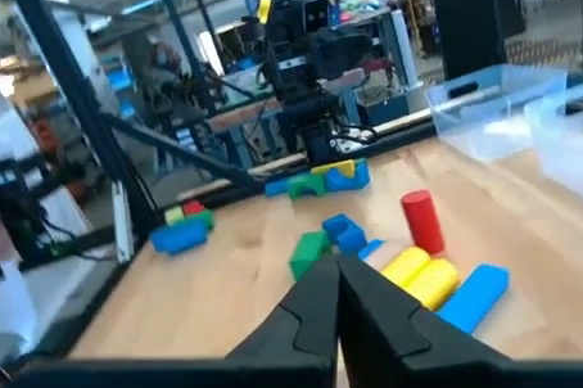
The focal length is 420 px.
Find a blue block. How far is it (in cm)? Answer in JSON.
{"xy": [480, 292], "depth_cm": 32.3}
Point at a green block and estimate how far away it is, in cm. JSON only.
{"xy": [315, 243], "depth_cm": 46.3}
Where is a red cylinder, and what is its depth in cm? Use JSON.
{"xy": [417, 202], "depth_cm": 39.4}
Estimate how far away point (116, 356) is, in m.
0.443
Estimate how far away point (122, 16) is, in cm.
392.3
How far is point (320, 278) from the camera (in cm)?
8.6
